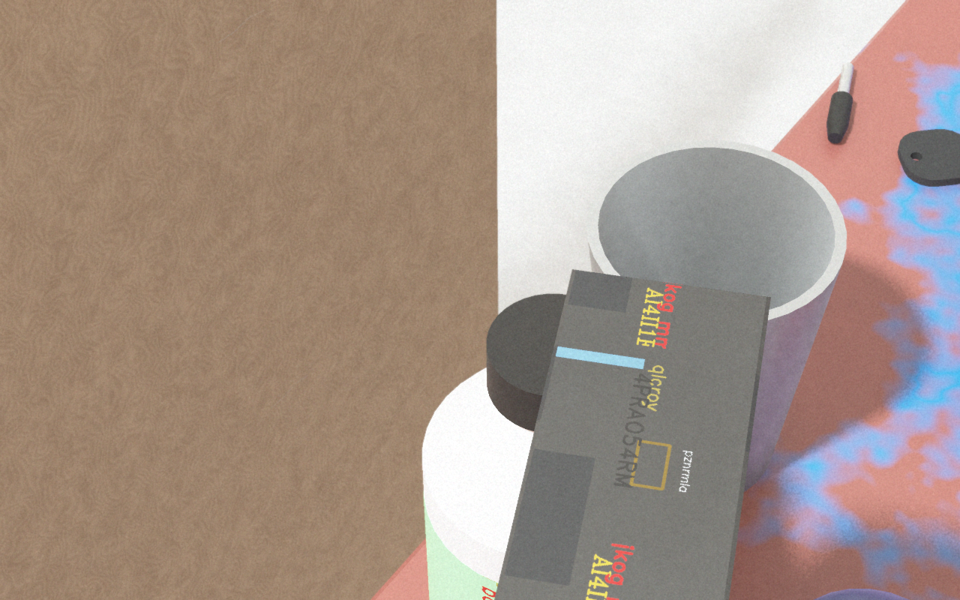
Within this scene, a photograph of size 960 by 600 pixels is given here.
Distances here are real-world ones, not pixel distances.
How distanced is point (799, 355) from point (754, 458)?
1.80 inches

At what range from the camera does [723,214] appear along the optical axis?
0.538 meters

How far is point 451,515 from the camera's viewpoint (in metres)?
0.440

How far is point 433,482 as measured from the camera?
1.460ft

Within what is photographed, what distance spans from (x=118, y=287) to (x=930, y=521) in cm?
45.8

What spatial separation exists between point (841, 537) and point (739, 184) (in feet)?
0.343

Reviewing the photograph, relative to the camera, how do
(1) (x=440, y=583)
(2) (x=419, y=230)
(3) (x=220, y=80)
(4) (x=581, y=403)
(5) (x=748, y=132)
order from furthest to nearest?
(5) (x=748, y=132)
(2) (x=419, y=230)
(3) (x=220, y=80)
(1) (x=440, y=583)
(4) (x=581, y=403)

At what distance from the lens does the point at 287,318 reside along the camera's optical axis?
1.037 m

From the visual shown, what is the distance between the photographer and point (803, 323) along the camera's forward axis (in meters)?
0.493

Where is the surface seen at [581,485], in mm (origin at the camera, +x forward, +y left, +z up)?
(325, -17, -31)

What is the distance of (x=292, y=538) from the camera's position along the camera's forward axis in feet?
3.807

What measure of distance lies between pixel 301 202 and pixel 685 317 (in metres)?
0.661

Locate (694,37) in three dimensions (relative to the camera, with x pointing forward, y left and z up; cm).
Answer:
(180.3, -20.1, 24.5)

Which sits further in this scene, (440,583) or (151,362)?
(151,362)

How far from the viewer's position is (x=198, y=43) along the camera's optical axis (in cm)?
85.9

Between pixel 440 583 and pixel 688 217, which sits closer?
pixel 440 583

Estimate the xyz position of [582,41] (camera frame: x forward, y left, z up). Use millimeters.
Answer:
(1801, -96, 242)

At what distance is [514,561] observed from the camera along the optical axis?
0.314 meters

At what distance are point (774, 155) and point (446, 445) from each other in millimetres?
137

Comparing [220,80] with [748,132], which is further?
[748,132]

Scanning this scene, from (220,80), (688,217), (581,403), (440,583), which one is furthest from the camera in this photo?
(220,80)

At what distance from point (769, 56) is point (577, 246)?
305mm

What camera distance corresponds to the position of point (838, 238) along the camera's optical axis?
0.499 m
